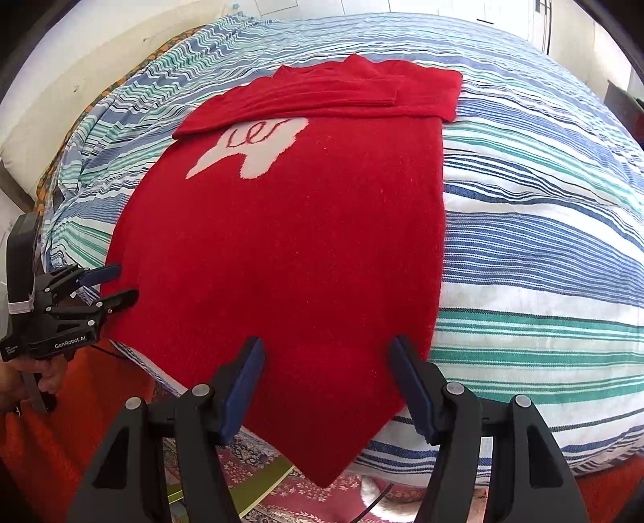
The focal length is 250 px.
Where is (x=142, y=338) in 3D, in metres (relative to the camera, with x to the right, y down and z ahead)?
(-0.140, 0.046, 0.149)

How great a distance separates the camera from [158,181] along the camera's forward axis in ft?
0.744

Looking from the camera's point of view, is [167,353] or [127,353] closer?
[167,353]

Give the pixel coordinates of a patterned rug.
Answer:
(306, 495)

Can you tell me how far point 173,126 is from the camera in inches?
13.74

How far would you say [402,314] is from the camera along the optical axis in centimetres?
11.0

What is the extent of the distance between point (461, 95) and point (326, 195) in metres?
0.226

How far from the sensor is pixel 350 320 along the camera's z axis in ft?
0.378

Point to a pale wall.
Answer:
(48, 100)

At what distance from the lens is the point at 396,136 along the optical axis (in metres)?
0.168

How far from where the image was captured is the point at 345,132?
0.181 m

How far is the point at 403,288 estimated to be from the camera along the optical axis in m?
0.114

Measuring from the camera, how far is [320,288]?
0.125 metres

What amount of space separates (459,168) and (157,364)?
0.257 m

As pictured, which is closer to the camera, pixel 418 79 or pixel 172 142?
pixel 418 79

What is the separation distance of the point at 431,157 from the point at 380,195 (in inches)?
2.15

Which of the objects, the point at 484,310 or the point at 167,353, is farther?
the point at 167,353

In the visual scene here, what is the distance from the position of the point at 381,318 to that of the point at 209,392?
8.0cm

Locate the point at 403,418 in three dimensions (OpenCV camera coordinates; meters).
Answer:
(0.035, 0.062, 0.094)
